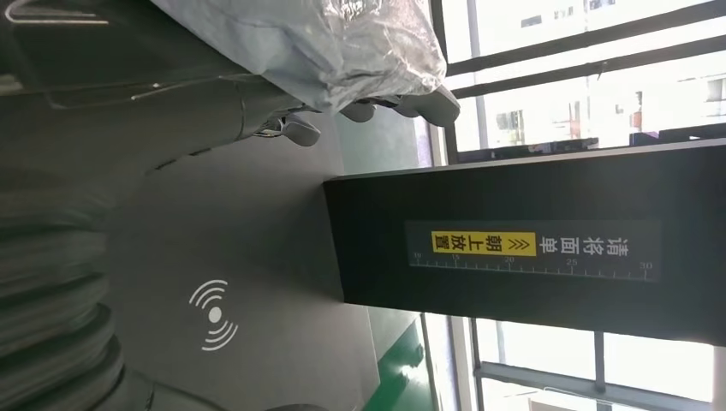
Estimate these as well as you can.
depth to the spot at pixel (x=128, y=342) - 19.3 centimetres
